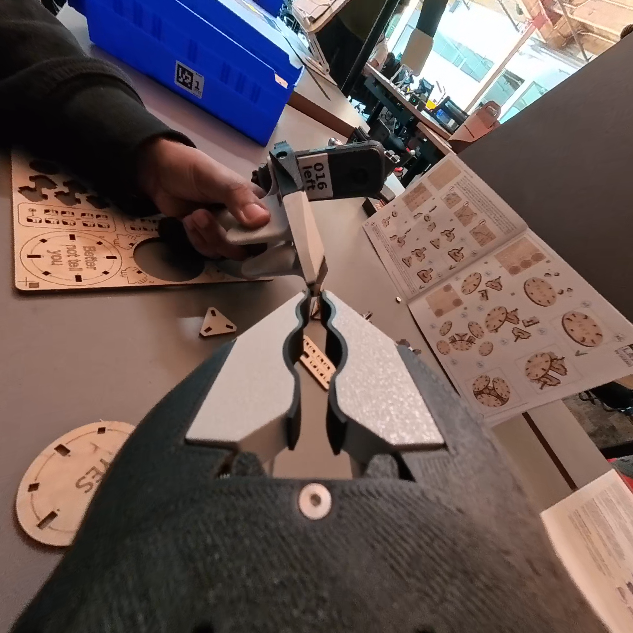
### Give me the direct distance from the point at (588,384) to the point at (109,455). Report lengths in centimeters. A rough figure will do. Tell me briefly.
Best guess: 40 centimetres.

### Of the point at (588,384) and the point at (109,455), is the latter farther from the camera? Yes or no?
No

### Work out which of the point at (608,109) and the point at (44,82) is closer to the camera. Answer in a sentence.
The point at (44,82) is the nearer one.

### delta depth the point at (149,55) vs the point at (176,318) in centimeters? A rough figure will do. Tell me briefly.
Approximately 17 centimetres.

